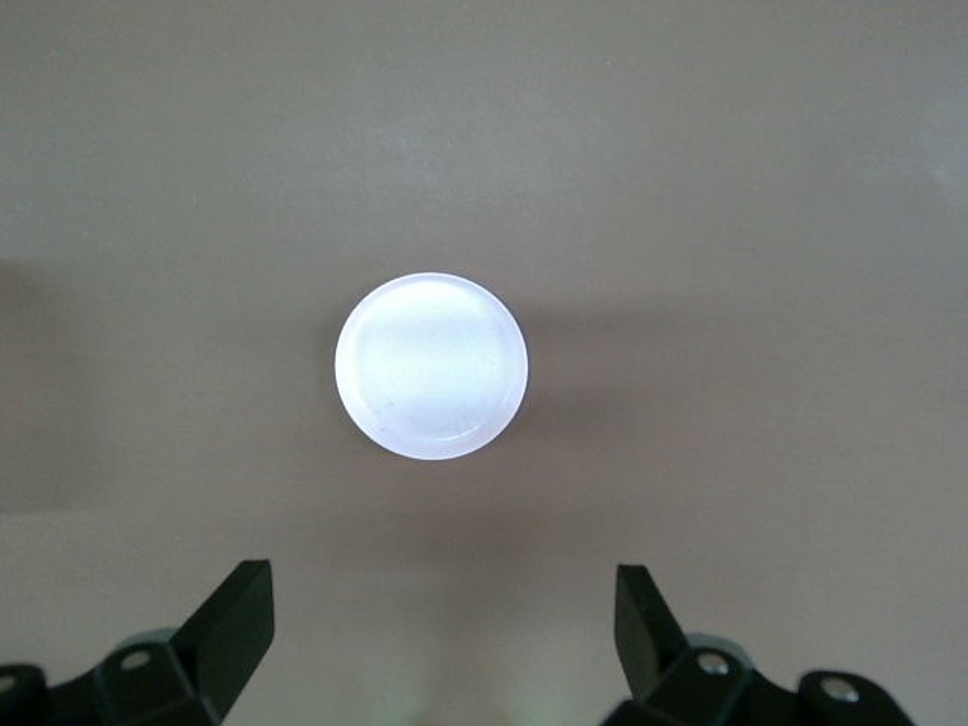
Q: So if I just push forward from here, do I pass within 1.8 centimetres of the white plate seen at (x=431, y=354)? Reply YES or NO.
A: NO.
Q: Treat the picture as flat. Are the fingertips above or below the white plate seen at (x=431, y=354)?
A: The fingertips appear below the white plate seen at (x=431, y=354) in the picture.
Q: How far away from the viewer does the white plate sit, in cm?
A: Maybe 57.3 centimetres.
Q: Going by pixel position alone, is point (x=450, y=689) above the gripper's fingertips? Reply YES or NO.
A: NO.
